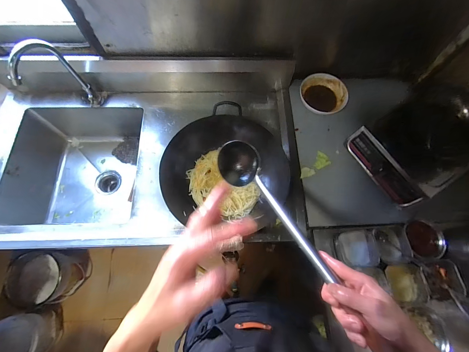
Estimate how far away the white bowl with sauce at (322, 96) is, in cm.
90.1
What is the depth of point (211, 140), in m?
0.652
